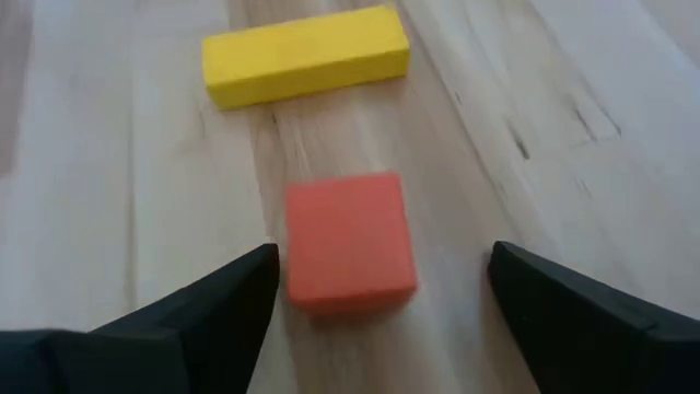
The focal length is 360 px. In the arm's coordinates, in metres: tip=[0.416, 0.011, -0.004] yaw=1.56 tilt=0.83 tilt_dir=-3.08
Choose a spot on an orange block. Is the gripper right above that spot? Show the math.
Orange block: at (351, 269)
Going straight down, the gripper lands at: (389, 259)
Offset right in the picture ~ -0.009 m
Offset up in the picture ~ -0.009 m
Picture right, in the arm's axes = (cos(yaw), sin(yaw)) = (cos(1.56), sin(1.56)) = (0.011, 1.000)
Picture up, in the arm's axes = (-sin(yaw), cos(yaw)) = (-1.000, 0.011)
Move = offset right * picture right + offset up * picture up = -0.009 * (0.011, 1.000) + (-0.009) * (-1.000, 0.011) = (0.009, -0.009) m
Goal = tip + move = (0.416, 0.011) + (0.009, -0.009) = (0.425, 0.002) m
Distance to move = sqrt(0.009**2 + (-0.009)**2) = 0.013 m
Lined up (within 0.02 m)? 0.013 < 0.02, so yes
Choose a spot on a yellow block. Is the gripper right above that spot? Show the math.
Yellow block: at (276, 61)
Going straight down, the gripper lands at: (389, 259)
Offset right in the picture ~ -0.038 m
Offset up in the picture ~ 0.069 m
Picture right, in the arm's axes = (cos(yaw), sin(yaw)) = (cos(1.56), sin(1.56)) = (0.011, 1.000)
Picture up, in the arm's axes = (-sin(yaw), cos(yaw)) = (-1.000, 0.011)
Move = offset right * picture right + offset up * picture up = -0.038 * (0.011, 1.000) + 0.069 * (-1.000, 0.011) = (-0.069, -0.037) m
Goal = tip + move = (0.416, 0.011) + (-0.069, -0.037) = (0.347, -0.026) m
Distance to move = sqrt((-0.069)**2 + (-0.037)**2) = 0.078 m
Lined up (within 0.02 m)? 0.078 >= 0.02, so no
